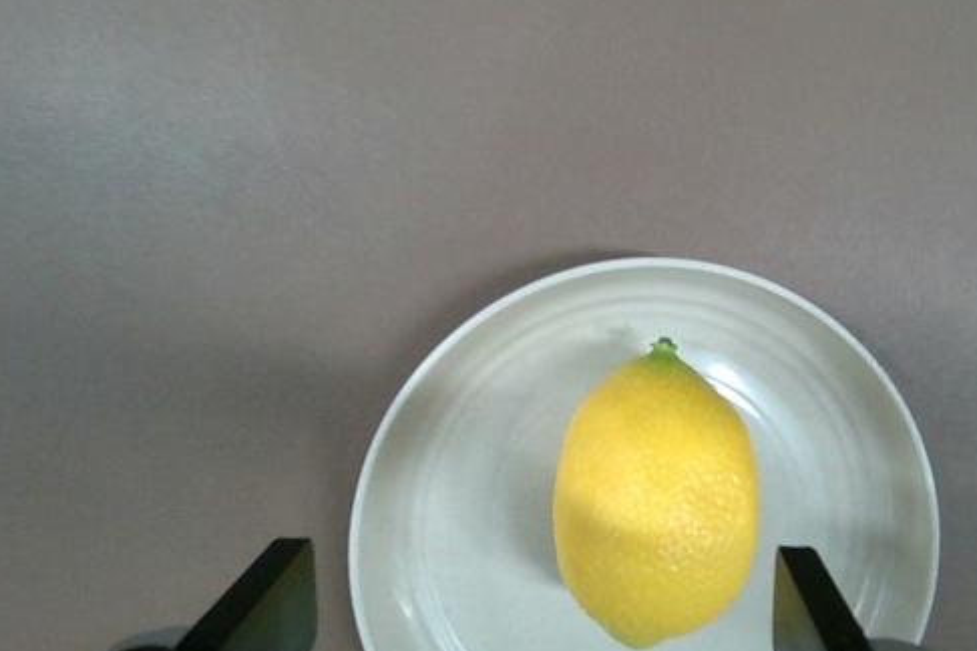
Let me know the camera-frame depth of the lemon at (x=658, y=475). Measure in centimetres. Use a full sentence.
In this image, the depth of the lemon at (x=658, y=475) is roughly 21.9 cm.
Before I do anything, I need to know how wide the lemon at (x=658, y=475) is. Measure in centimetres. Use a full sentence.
The physical width of the lemon at (x=658, y=475) comes out to 7.1 cm.
